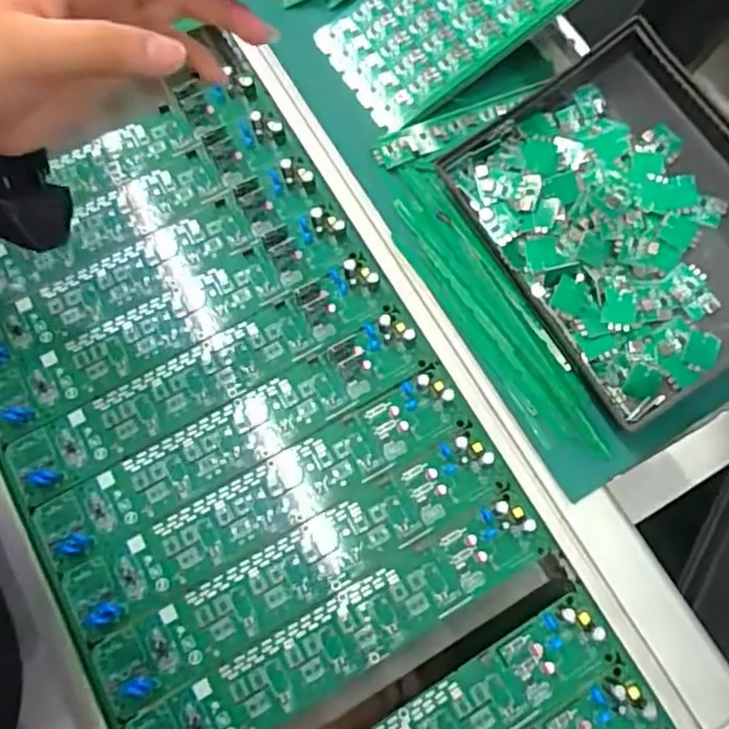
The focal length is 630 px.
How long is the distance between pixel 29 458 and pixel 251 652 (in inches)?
7.67

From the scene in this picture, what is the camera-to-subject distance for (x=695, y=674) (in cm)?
37.7

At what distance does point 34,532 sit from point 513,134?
16.45 inches

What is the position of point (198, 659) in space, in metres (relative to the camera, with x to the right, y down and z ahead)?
(-0.101, 0.180, 0.388)

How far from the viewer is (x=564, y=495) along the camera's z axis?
40.4cm

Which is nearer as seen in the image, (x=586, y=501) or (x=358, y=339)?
(x=586, y=501)

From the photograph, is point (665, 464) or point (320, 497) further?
point (665, 464)

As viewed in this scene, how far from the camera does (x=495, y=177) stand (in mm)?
441

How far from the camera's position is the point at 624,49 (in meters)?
0.434

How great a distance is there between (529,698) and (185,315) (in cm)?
33.6

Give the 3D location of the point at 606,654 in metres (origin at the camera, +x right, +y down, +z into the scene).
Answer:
(0.150, 0.179, 0.387)

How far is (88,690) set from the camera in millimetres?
386

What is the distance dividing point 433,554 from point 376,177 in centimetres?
27.2

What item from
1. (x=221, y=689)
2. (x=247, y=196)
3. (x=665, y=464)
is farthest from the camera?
(x=665, y=464)

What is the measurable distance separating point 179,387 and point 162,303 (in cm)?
6.5

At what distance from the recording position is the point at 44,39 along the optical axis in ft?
0.764

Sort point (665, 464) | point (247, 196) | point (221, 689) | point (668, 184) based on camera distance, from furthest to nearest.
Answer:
point (665, 464)
point (247, 196)
point (668, 184)
point (221, 689)

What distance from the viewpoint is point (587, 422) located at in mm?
416

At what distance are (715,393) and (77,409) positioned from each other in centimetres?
42.9

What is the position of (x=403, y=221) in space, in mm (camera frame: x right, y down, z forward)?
(28, -103, 459)

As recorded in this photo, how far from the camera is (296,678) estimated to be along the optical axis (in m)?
0.382

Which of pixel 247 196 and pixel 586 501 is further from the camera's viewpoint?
pixel 247 196

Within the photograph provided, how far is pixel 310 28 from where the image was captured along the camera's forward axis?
1.705ft
